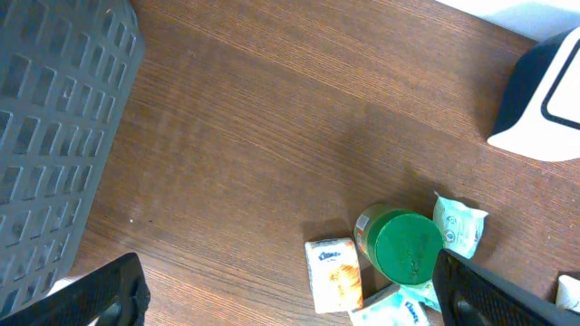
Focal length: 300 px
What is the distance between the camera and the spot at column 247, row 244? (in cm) 34.7 cm.
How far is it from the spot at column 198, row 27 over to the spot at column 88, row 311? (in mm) 354 mm.
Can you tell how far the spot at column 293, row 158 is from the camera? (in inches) 13.9 in.
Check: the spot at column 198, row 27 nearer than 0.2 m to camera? No.
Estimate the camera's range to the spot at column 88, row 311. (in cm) 7.0 cm.
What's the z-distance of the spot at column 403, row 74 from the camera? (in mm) 359 mm.
